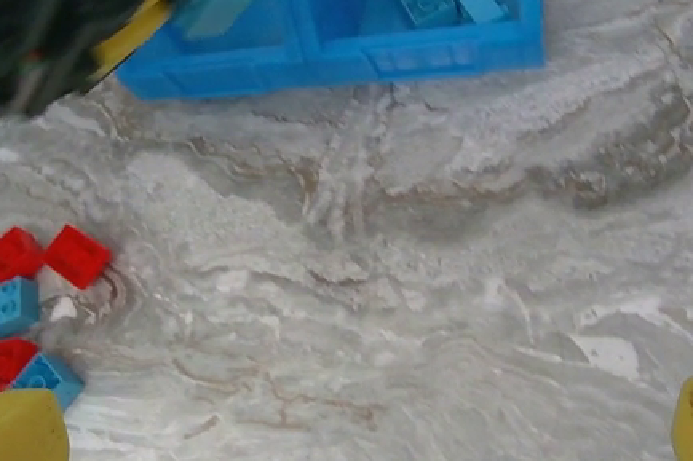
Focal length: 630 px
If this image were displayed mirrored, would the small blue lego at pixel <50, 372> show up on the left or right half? Right
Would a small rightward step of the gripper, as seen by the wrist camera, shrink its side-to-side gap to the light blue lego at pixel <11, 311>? No
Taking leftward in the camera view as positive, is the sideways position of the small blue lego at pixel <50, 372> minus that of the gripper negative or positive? Positive
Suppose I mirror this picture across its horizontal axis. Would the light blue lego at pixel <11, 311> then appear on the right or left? Left
